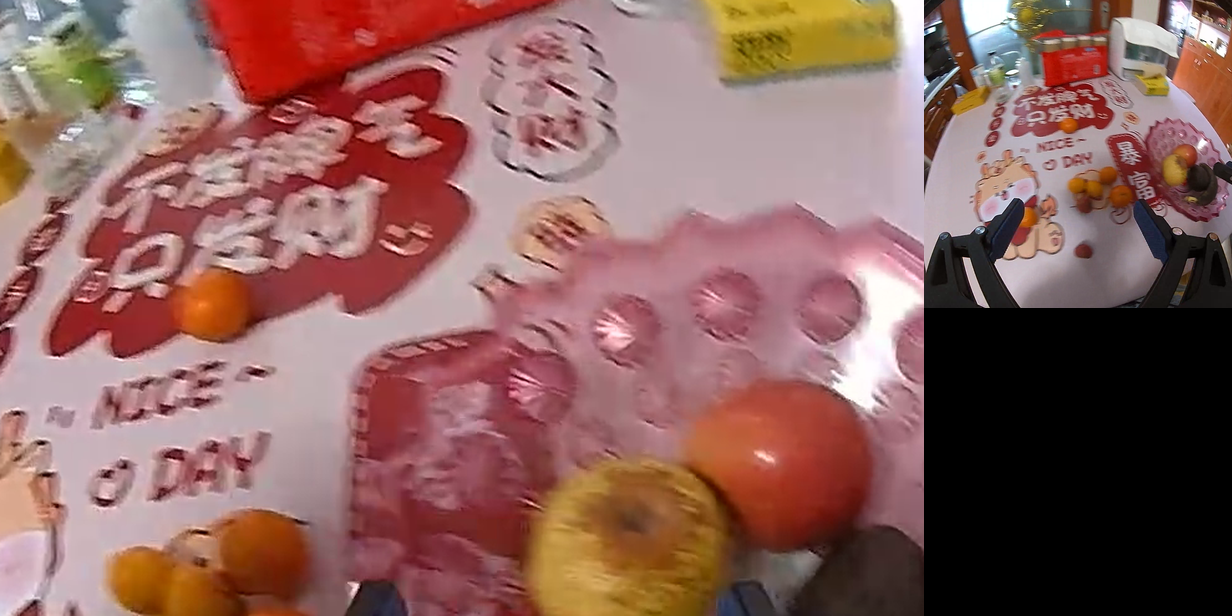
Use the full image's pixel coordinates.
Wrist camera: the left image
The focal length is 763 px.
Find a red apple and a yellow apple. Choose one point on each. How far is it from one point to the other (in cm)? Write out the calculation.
Red apple: pixel (786, 458), depth ~ 24.7 cm
Yellow apple: pixel (630, 558), depth ~ 23.2 cm
Difference across the image ~ 6.1 cm
Depth difference = 24.7 - 23.2 = 1.5 cm
Straight-line distance = sqrt(difference across the image**2 + depth difference**2) = sqrt(6.1**2 + 1.5**2) = 6.3 cm
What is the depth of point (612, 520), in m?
0.240
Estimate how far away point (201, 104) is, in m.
0.614
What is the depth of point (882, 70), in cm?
47.3
